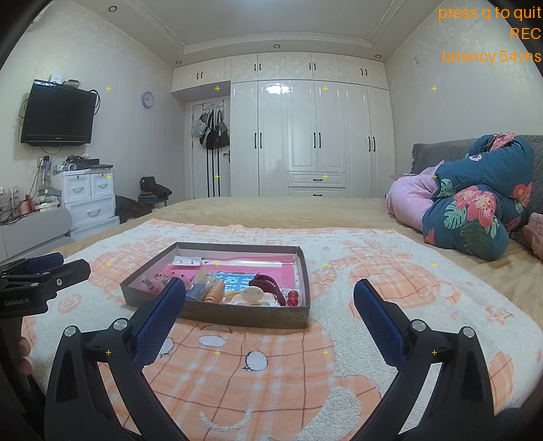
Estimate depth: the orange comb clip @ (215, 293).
It's 30 cm away.

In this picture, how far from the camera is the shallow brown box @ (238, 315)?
Depth: 25 cm.

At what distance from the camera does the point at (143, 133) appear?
214 cm.

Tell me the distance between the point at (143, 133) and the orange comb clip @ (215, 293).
Roughly 271 cm.

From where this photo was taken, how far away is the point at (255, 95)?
253 cm, roughly.

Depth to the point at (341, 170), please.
267 cm.

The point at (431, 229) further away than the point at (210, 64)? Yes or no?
no

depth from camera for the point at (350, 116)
It's roughly 248 cm from the lens.

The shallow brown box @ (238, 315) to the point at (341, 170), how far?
I get 275 cm.

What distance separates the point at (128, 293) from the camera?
Roughly 27 cm from the viewpoint.

